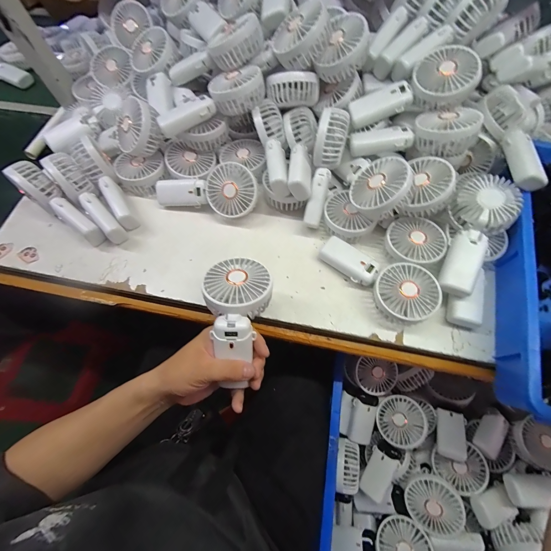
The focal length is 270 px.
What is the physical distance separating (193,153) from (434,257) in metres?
0.437

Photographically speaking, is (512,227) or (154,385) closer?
(154,385)

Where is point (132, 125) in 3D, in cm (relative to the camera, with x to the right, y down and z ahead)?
(-23.2, -24.3, 44.5)

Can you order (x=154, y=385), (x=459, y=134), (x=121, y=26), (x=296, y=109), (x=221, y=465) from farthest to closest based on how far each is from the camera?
(x=121, y=26) > (x=296, y=109) > (x=221, y=465) > (x=459, y=134) > (x=154, y=385)

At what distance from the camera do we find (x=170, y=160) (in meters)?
0.487

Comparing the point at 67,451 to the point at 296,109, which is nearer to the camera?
the point at 67,451

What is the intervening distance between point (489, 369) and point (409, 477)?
0.278 metres

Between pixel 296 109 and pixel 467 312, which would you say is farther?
pixel 296 109

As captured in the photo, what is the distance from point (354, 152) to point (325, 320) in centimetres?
27.5

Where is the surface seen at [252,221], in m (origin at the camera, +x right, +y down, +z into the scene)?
(-0.042, -0.097, 0.494)

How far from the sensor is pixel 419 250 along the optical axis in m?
0.412

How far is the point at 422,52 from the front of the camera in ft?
1.383

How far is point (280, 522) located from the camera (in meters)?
0.429

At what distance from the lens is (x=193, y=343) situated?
0.323m

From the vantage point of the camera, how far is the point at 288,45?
39.4 centimetres

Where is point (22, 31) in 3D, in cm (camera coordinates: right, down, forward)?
(-46.2, -44.7, 50.0)

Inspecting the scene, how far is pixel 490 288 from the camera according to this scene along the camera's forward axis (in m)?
0.430

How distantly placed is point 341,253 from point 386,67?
31.9 cm

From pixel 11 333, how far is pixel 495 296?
0.974 meters

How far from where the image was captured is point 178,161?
19.33 inches

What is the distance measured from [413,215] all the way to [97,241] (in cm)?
52.6

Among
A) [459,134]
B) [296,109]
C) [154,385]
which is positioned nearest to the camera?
[154,385]

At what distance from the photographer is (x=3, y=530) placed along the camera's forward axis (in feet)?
0.787
